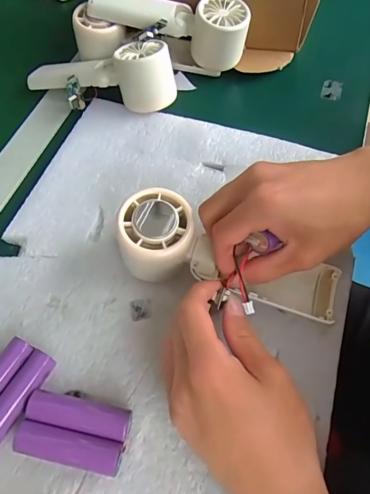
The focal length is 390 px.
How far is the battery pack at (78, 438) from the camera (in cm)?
24.8
